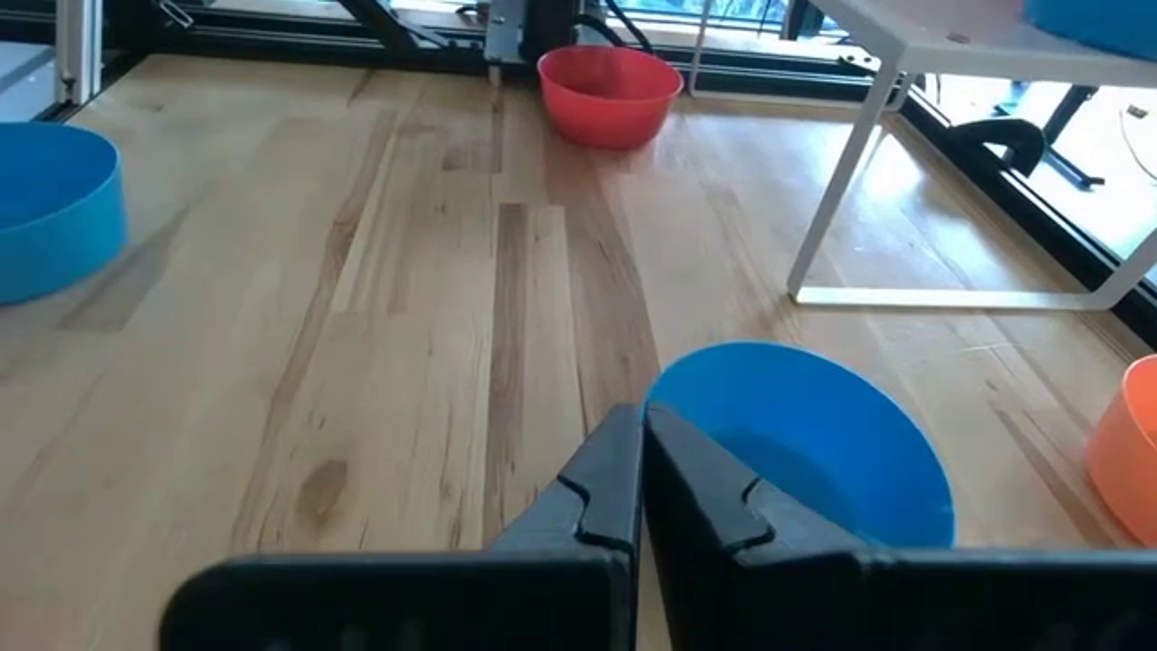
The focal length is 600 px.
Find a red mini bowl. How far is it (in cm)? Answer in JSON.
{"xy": [592, 69], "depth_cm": 52.7}
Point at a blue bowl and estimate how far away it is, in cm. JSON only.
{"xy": [785, 407], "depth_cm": 27.8}
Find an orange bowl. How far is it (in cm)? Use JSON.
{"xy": [1123, 445], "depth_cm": 26.3}
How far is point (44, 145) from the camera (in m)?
0.343
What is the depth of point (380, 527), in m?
0.238
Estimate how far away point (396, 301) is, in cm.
33.3
